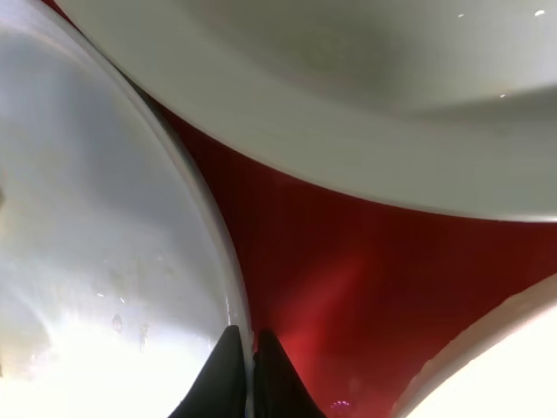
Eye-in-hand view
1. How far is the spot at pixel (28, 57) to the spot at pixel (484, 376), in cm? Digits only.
13.3
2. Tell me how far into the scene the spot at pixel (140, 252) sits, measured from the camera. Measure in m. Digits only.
0.102
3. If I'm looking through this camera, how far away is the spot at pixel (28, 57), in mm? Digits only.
92
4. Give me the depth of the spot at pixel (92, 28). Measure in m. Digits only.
0.073
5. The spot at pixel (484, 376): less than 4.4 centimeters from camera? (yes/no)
no
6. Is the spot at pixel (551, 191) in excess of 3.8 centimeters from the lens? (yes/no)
yes
